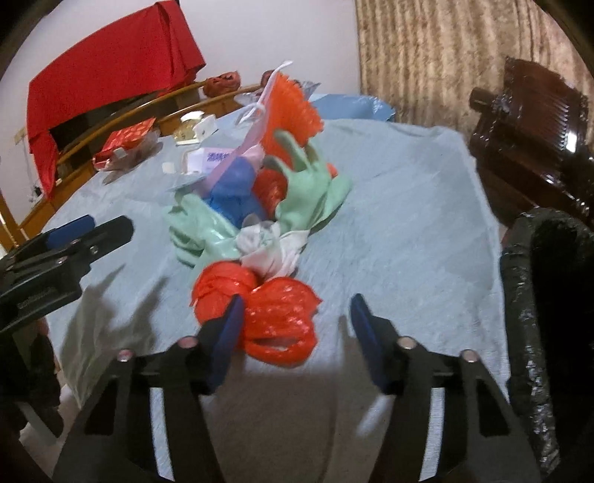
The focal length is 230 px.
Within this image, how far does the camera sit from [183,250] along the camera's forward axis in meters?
0.196

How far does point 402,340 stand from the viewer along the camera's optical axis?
7.4cm

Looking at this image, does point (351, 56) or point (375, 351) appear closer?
point (375, 351)

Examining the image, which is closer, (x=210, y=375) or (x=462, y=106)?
(x=210, y=375)

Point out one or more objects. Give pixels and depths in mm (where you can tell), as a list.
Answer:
- bin [545,290]
- red bag [274,316]: 111 mm
- worktop [408,193]: 231 mm

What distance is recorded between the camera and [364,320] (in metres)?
0.093

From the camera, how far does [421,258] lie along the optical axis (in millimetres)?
166

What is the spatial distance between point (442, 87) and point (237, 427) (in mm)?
2242

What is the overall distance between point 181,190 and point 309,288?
0.145m

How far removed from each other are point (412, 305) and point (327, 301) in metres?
0.060

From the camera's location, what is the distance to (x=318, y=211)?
7.28 inches

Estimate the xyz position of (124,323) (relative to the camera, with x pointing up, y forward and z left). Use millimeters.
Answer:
(-73, 153, 158)

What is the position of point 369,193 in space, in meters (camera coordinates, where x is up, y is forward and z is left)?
(0.056, 0.241, -0.079)

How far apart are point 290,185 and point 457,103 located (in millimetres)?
2057

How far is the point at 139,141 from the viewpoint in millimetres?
495

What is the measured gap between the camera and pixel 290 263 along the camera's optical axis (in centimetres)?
14.7

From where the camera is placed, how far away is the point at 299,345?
0.338ft
